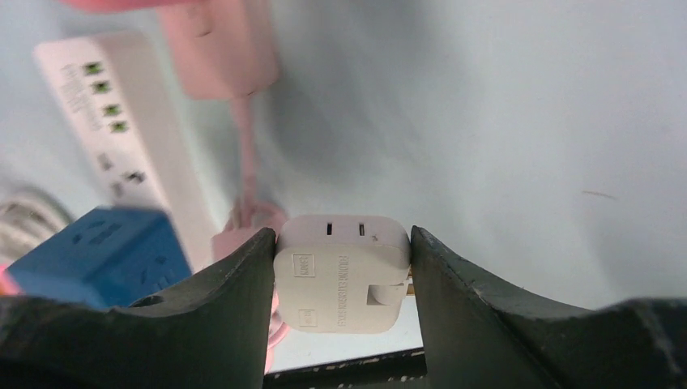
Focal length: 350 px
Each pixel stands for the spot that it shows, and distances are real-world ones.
dist the spot at pixel (604, 25) to the spot at pixel (401, 55):
80 millimetres
depth of the spot at pixel (401, 55):
161 millimetres
nearest to cam (the spot at pixel (152, 62)|the spot at pixel (604, 25)):
the spot at pixel (604, 25)
the spot at pixel (365, 65) range from camera:
168 millimetres
the spot at pixel (152, 62)–the spot at pixel (365, 65) distance:
124 millimetres
depth of the spot at pixel (118, 209):
221 millimetres
